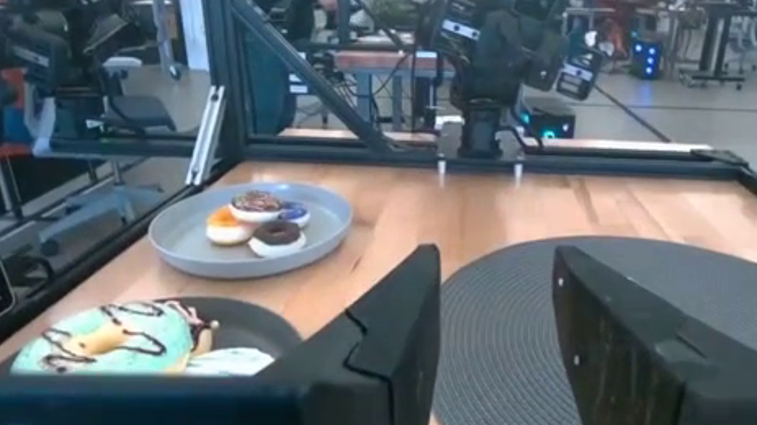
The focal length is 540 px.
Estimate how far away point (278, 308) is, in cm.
42.2
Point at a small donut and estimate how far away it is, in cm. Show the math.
Location: (254, 205)
Edge pixels: (231, 206), (280, 206)
Span in pixels = 280 - 231 = 49 px
True span ≈ 4.5 cm
Depth = focal length × true span / span in pixels = 540 × 4.5 / 49 = 49.6 cm
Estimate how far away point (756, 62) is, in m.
4.258
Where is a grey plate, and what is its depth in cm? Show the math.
Location: (167, 232)
Edge pixels: (151, 239), (350, 222)
Span in pixels = √((350 - 151)² + (239 - 222)²) = 200 px
True span ≈ 18.6 cm
Depth = focal length × true span / span in pixels = 540 × 18.6 / 200 = 50.2 cm
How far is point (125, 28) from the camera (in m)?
0.793
